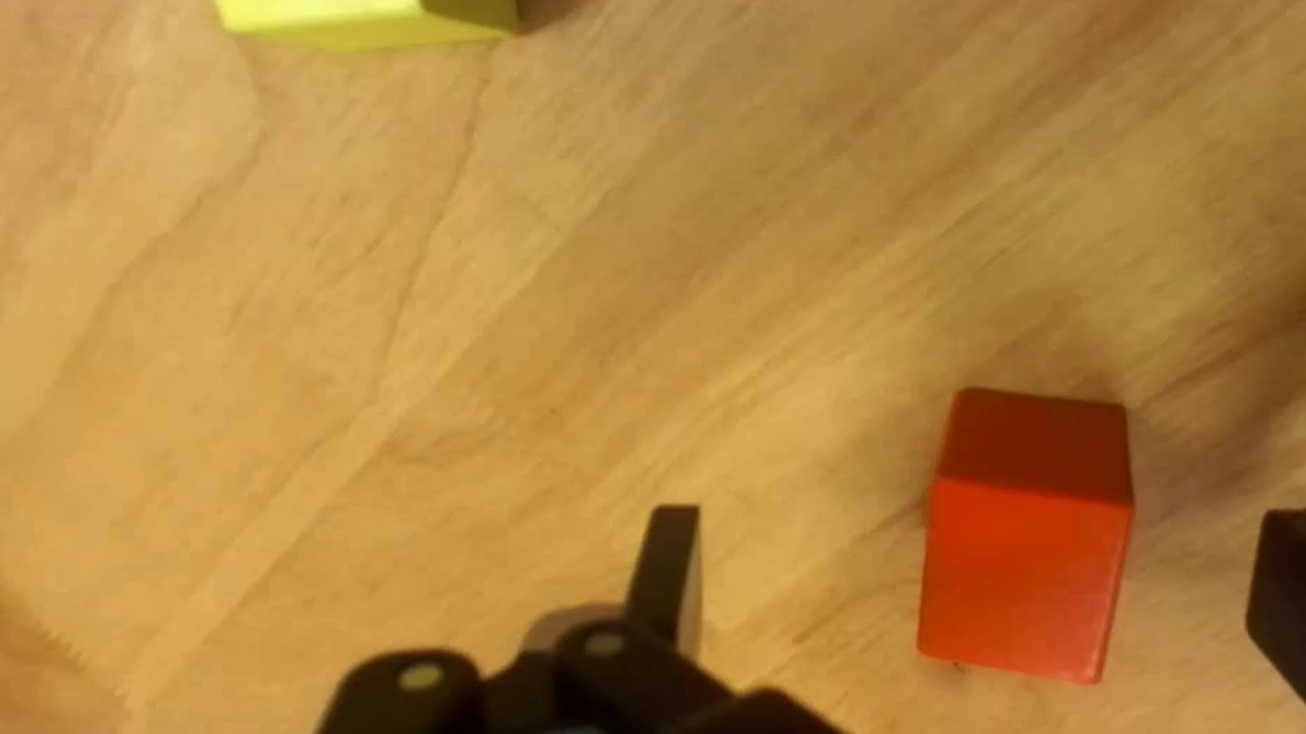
Query: The orange block at pixel (x=1022, y=580) length? (in cm) Round it.
Result: 4
Query: the orange block at pixel (x=1022, y=580), width
(in cm) Round it.
Result: 3
